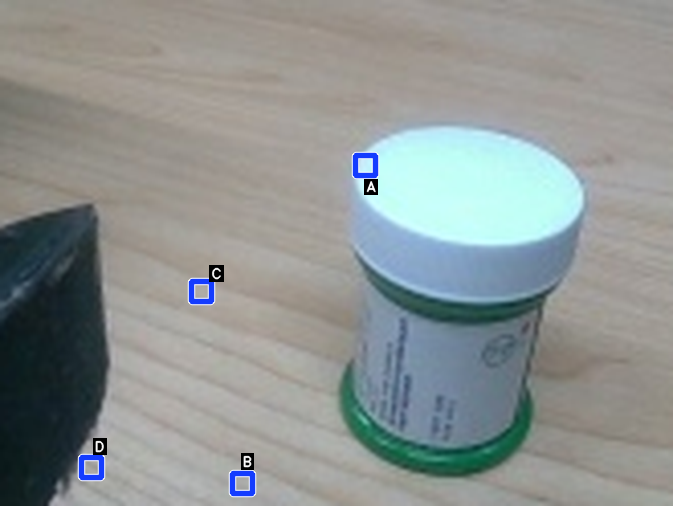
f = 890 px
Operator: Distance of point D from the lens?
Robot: 16.9 centimeters.
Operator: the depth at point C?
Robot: 21.4 centimeters.
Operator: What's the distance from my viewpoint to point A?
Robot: 15.9 centimeters.
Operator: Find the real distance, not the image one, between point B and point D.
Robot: 2.9 centimeters.
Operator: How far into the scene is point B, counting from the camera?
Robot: 16.8 centimeters.
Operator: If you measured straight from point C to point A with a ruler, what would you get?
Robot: 7.1 centimeters.
